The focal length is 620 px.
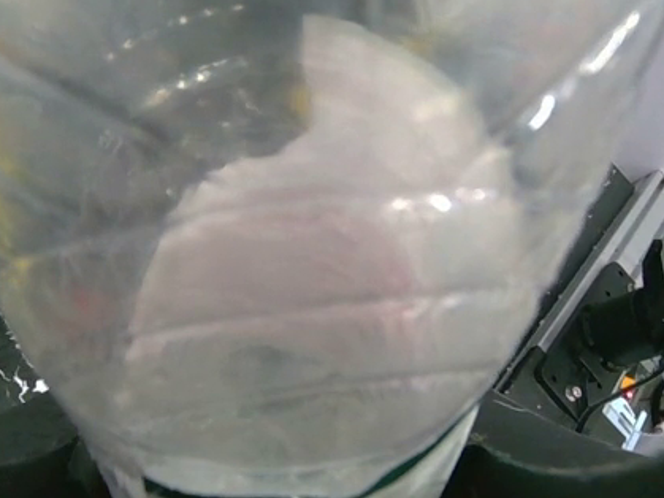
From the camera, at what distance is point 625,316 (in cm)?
58.0

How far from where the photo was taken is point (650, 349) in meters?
0.569

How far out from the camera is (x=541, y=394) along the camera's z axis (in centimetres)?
56.5

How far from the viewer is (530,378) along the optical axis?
0.568 metres

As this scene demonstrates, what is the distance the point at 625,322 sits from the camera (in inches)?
22.82

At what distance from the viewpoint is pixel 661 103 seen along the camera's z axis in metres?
0.786

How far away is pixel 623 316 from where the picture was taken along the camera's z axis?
1.903 ft

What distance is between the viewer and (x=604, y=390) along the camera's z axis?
23.46 inches
